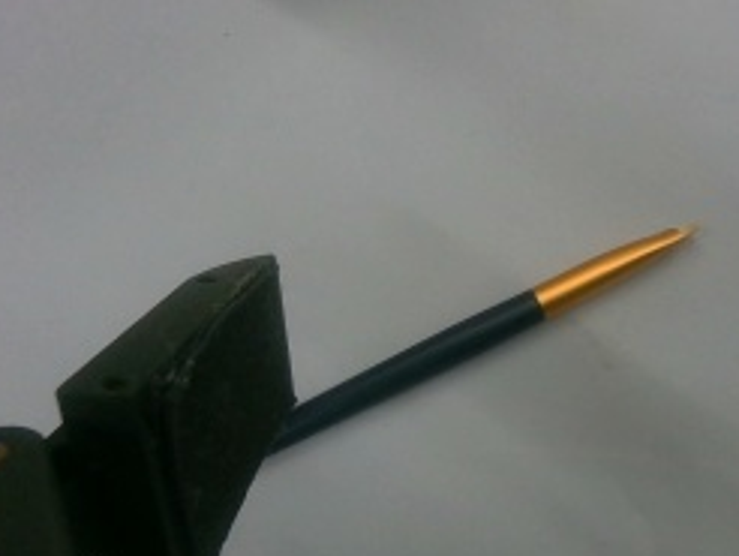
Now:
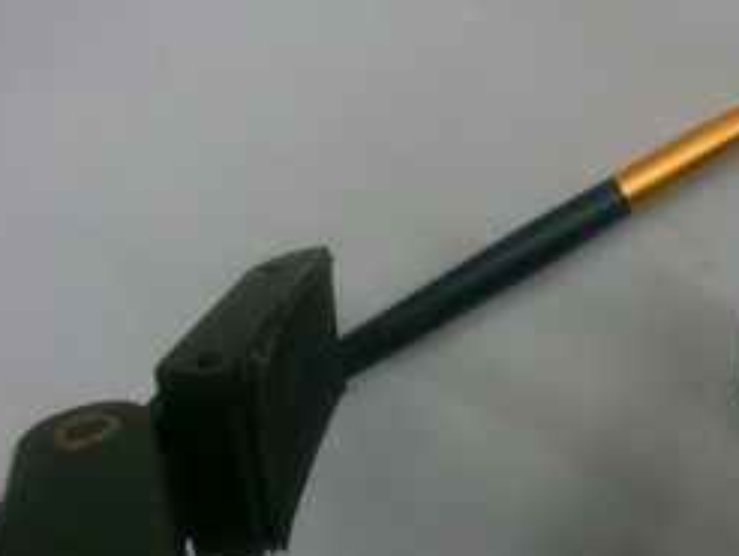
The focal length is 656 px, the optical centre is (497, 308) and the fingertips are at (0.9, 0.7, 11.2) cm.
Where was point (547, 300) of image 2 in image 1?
[471, 388]
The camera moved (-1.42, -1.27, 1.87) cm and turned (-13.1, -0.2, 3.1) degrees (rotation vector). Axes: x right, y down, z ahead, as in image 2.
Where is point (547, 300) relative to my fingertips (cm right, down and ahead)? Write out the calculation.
Same point in image 1: (471, 388)
Lens distortion: small
With the camera's turn undone = (471, 388) rotated by (13.1, 0.2, -3.1) degrees = (474, 239)
Parallax in x = 474 - 547 = -73 px
Pixels from centre = 474 - 497 = -23 px
Depth = (focal length * move right - pixels from centre * move ahead) / parallax = (656 * (-1.42) - (-23) * 1.87) / (-73) = (-931.52 - (-43.01)) / (-73) = -888.51 / (-73) = 12.2 cm
Right of the camera = (x - centre x) * depth / focal length = (547 - 497) * 12.2 / 656 = 0.9 cm
Down from the camera = (y - centre y) * depth / focal length = (300 - 308) * 12.2 / 656 = -0.1 cm
From the fingertips = (right, down, depth) - fingertips = (0.9, -0.1, 12.2) - (0.9, 0.7, 11.2) = (0.0, -0.8, 1.0) cm
Would closing now pinch that exact spot? maybe
